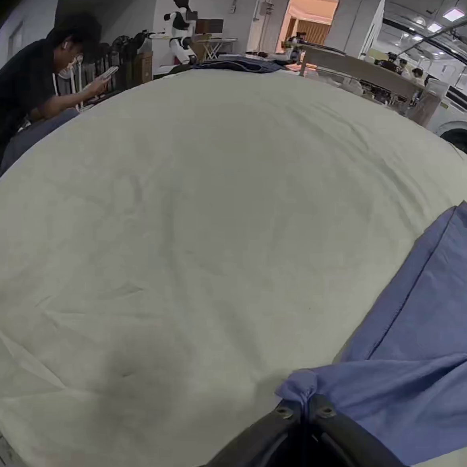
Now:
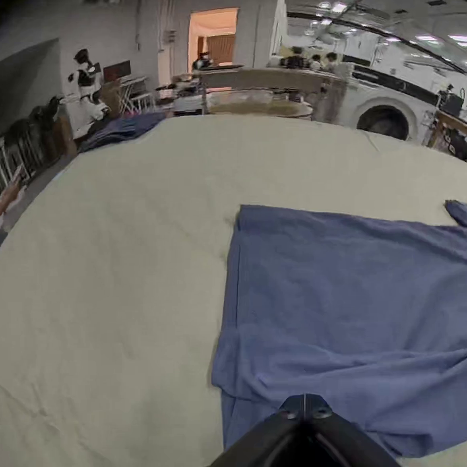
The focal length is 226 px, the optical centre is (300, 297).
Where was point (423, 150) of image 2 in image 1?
out of view
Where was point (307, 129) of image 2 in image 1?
[410, 125]
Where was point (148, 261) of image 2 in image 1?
[316, 147]
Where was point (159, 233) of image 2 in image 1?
[321, 136]
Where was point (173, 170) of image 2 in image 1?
[314, 105]
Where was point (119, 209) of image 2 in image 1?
[269, 108]
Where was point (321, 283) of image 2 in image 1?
[450, 222]
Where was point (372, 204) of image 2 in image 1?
out of view
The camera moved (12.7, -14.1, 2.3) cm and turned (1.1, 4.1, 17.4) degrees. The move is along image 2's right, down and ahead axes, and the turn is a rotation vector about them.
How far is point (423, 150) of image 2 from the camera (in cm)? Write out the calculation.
Match in image 1: out of view, so can't triangulate
Depth ~ 70.4 cm
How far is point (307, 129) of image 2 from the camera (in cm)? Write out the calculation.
Match in image 1: (410, 125)
Lens distortion: too large to triangulate
Depth ~ 58.9 cm
